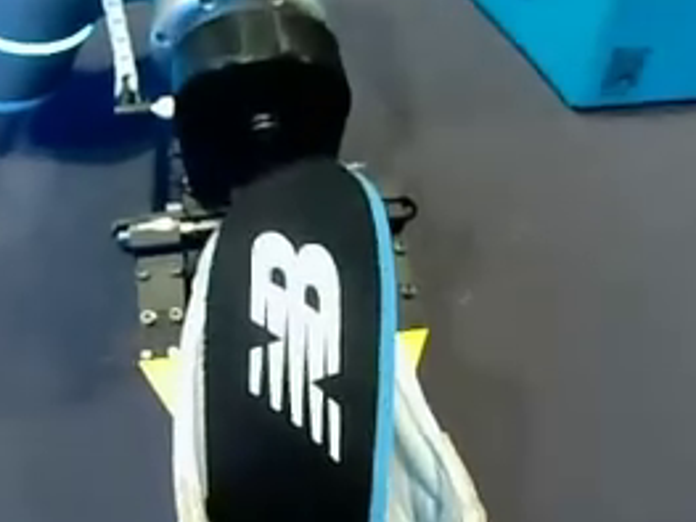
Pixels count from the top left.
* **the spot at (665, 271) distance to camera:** 311mm
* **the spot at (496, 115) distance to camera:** 377mm
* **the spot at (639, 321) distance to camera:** 290mm
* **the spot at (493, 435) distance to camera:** 252mm
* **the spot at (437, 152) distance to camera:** 352mm
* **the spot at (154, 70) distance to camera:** 396mm
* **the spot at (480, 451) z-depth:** 247mm
